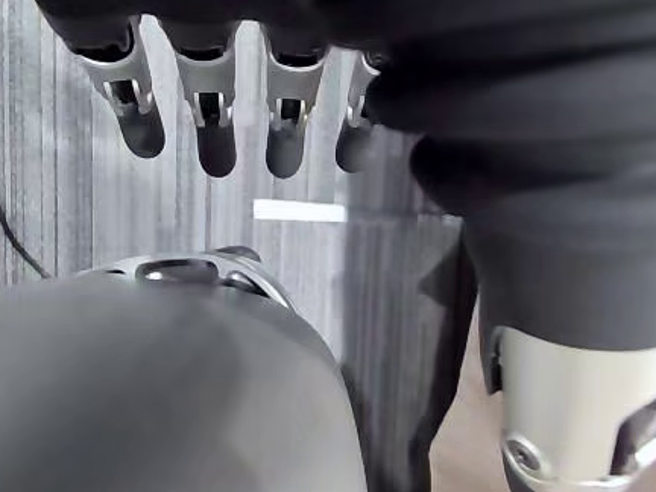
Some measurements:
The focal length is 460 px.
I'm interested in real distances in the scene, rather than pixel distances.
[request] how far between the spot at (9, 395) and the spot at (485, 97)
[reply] 5.7 in
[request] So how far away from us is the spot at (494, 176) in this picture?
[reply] 2.6 in
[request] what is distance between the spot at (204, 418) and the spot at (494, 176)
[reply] 4.7 in
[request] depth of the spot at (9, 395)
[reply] 5.1 in
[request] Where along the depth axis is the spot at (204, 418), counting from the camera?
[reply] 5.6 in
